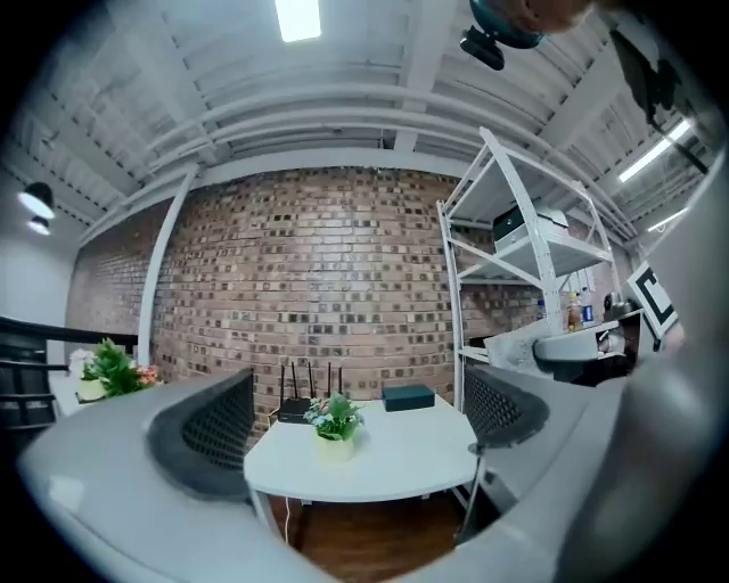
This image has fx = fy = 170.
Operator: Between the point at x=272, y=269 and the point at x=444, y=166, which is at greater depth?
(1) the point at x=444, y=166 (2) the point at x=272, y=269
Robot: (1) the point at x=444, y=166
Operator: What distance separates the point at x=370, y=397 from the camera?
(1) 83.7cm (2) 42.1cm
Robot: (1) 83.7cm
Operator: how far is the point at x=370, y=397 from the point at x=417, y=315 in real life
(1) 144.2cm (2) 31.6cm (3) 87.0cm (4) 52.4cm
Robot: (4) 52.4cm
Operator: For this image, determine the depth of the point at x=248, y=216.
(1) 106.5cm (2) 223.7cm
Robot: (1) 106.5cm
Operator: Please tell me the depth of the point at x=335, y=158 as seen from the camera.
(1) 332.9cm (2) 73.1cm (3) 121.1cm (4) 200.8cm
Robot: (3) 121.1cm
